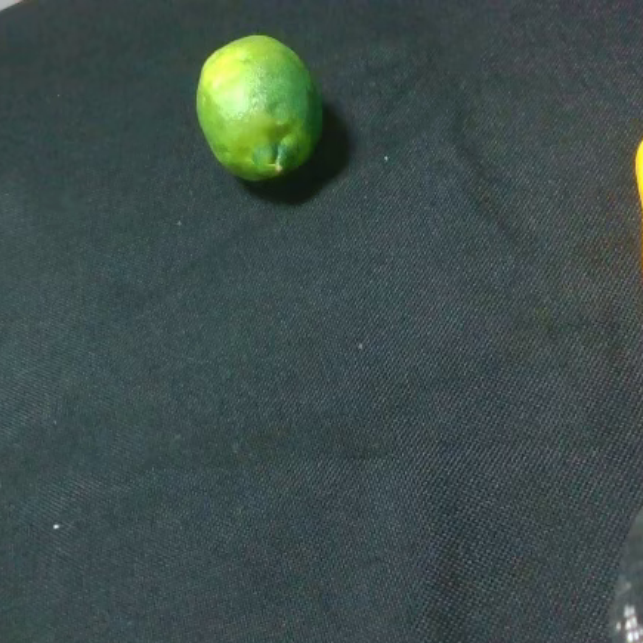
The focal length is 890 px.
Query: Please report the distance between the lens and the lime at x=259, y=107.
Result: 17.1in
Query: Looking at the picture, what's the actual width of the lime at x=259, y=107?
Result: 2.4in
